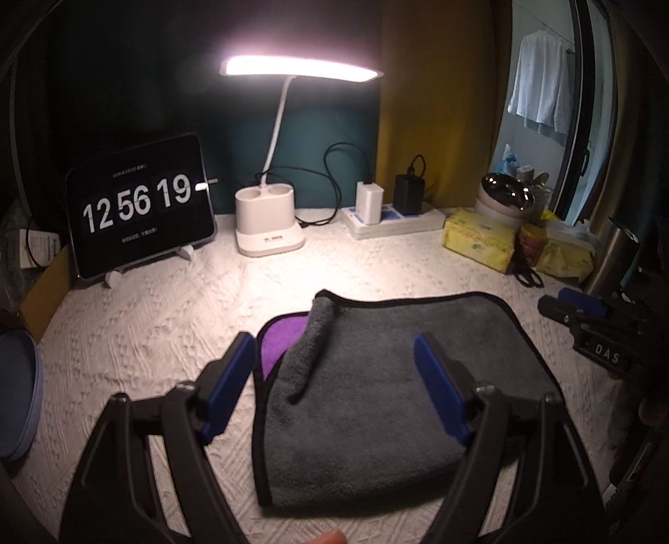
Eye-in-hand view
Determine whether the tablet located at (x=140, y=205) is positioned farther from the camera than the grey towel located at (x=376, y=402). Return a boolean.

true

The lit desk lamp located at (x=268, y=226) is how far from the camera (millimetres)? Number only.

382

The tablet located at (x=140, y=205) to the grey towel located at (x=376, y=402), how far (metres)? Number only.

0.400

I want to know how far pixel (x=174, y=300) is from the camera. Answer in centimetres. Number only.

27.3

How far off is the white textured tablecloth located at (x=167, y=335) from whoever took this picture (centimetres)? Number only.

23.0

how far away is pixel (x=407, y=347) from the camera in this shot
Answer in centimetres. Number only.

23.5

